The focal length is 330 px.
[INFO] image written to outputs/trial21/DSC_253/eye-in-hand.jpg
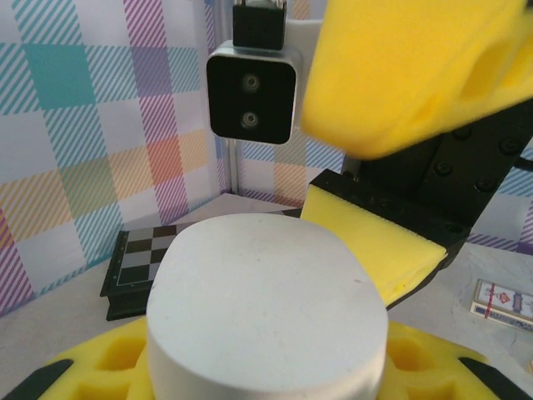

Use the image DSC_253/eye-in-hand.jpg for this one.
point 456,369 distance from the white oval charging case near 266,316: 36 millimetres
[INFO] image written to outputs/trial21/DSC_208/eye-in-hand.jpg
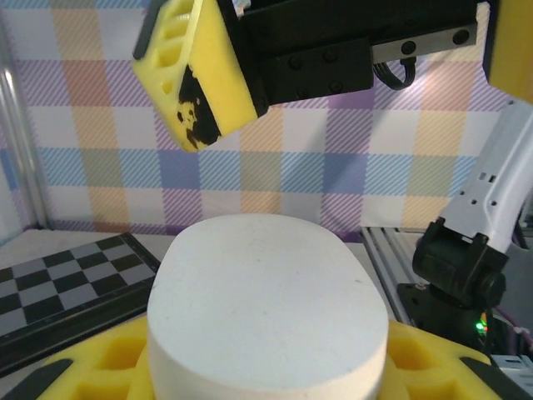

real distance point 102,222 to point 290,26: 752 millimetres
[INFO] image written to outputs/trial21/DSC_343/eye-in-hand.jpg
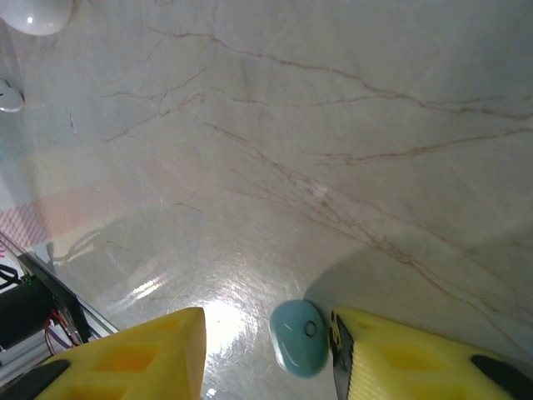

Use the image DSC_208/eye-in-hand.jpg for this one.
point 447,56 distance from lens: 590 millimetres
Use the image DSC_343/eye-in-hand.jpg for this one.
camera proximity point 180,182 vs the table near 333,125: the table near 333,125
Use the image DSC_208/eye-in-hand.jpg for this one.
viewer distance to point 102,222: 772 millimetres
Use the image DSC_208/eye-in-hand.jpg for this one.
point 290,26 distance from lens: 141 millimetres
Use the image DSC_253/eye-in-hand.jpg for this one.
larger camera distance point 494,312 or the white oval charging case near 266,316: point 494,312
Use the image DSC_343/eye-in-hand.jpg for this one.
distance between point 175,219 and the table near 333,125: 83 millimetres
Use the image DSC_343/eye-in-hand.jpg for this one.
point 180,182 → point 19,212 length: 344 millimetres
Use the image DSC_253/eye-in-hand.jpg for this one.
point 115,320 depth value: 429 millimetres
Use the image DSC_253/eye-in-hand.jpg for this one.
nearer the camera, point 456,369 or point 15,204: point 456,369
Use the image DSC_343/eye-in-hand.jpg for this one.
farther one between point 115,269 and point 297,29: point 115,269
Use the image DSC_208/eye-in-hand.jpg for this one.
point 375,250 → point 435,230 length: 258 millimetres
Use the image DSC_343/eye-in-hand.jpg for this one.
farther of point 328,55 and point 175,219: point 175,219
